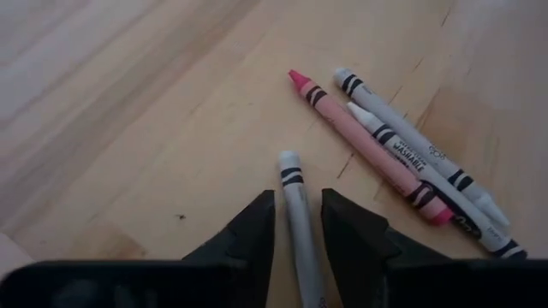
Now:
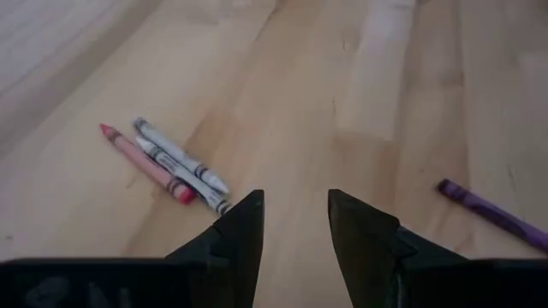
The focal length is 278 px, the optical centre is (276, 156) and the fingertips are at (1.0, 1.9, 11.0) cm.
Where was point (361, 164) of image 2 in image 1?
out of view
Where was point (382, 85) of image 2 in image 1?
out of view
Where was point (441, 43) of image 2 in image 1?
out of view
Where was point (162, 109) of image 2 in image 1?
[375, 65]
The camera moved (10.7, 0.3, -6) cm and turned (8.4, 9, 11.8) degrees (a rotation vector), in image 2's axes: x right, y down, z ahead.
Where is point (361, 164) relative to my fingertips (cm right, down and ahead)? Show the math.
In image 1: out of view, so can't triangulate
Estimated depth ≈ 18.5 cm
Right of the camera = (x - centre x) × depth / focal length = (361 - 276) × 18.5 / 278 = 5.7 cm
Down from the camera = (y - centre y) × depth / focal length = (164 - 156) × 18.5 / 278 = 0.5 cm
Offset = (right, down, depth) - fingertips = (5.7, 0.5, 18.5) - (1.0, 1.9, 11.0) = (4.7, -1.4, 7.5) cm
Between the fingers? no
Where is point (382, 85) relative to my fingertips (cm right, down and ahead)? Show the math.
In image 1: out of view, so can't triangulate
Estimated depth ≈ 22.6 cm
Right of the camera = (x - centre x) × depth / focal length = (382 - 276) × 22.6 / 278 = 8.6 cm
Down from the camera = (y - centre y) × depth / focal length = (85 - 156) × 22.6 / 278 = -5.8 cm
Offset = (right, down, depth) - fingertips = (8.6, -5.8, 22.6) - (1.0, 1.9, 11.0) = (7.6, -7.7, 11.6) cm
Between the fingers? no
